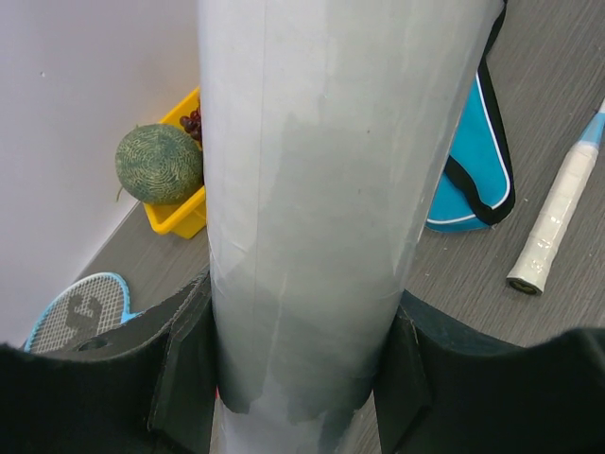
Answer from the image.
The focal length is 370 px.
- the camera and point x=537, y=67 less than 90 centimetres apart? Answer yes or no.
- Yes.
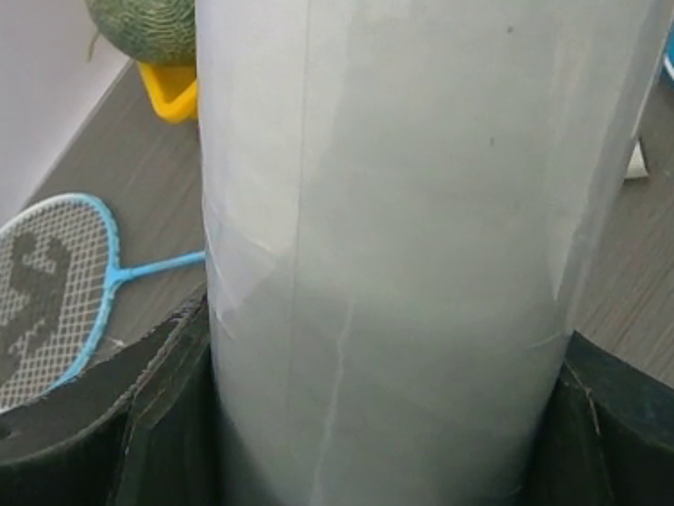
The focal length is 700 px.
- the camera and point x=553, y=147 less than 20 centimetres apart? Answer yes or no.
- Yes.
